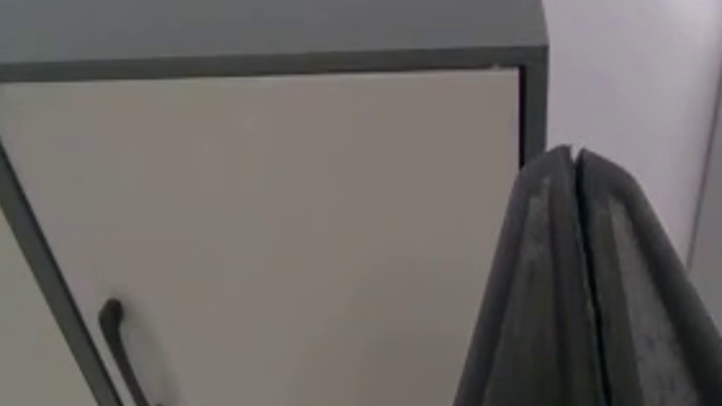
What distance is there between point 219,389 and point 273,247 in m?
0.12

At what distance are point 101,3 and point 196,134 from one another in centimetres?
8.9

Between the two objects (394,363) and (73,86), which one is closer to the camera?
(73,86)

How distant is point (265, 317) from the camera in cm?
47.3

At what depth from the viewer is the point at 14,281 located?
0.47 metres

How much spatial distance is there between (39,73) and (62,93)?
12 mm

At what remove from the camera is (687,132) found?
70.5 cm

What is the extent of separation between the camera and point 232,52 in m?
0.38

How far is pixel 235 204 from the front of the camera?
42.5 centimetres

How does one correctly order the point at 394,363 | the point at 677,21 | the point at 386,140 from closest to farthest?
the point at 386,140
the point at 394,363
the point at 677,21

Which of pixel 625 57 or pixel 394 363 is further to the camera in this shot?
pixel 625 57

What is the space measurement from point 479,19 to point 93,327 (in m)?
0.27

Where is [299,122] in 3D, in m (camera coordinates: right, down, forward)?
(-0.026, -0.036, 0.390)

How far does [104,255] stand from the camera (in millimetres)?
457

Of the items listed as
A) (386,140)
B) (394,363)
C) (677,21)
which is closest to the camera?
(386,140)

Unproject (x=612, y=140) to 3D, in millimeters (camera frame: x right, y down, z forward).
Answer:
(217, -55, 718)

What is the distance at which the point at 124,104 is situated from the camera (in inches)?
15.66

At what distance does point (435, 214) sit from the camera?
41.4 centimetres

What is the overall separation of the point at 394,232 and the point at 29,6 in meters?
0.20

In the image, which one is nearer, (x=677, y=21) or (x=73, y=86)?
(x=73, y=86)

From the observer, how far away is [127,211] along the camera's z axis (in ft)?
1.43

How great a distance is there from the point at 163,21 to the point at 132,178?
7.4 cm

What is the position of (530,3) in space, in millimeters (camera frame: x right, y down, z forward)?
(79, -94, 394)
